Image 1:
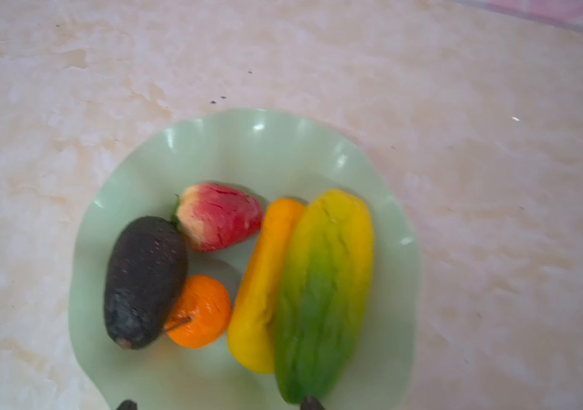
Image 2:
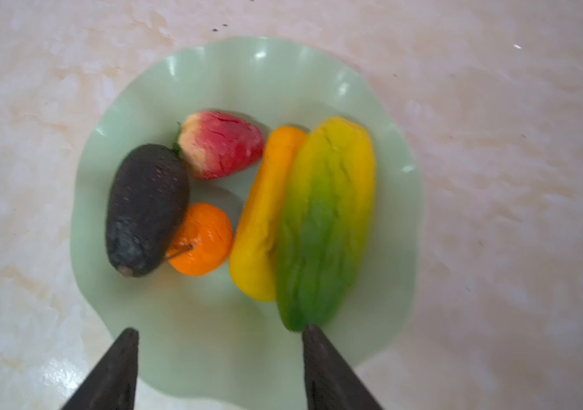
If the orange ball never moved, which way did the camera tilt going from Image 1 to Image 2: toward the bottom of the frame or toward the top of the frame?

toward the bottom of the frame

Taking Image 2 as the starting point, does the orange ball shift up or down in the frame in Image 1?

down

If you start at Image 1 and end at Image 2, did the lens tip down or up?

down

